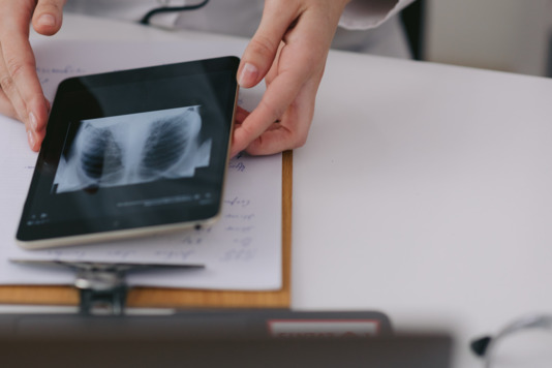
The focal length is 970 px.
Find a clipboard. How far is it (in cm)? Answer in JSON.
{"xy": [133, 294], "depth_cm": 59.9}
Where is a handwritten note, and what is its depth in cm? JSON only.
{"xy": [13, 172], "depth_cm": 66.5}
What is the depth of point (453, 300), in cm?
59.9
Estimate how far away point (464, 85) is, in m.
0.73
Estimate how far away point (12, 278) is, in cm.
60.5
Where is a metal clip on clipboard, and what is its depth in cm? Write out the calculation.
Pixel: (104, 282)
Opposite edges: (13, 262), (204, 266)
Span in pixels = sqrt((204 - 13)^2 + (266 - 262)^2) = 191 px
True span: about 11.5 cm
Depth = focal length * true span / span in pixels = 970 * 11.5 / 191 = 58.4 cm
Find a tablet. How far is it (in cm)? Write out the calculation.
Pixel: (132, 154)
Opposite edges: (17, 233), (236, 84)
Span in pixels = sqrt((236 - 17)^2 + (233 - 84)^2) = 265 px
True span: about 17.3 cm
Depth = focal length * true span / span in pixels = 970 * 17.3 / 265 = 63.3 cm
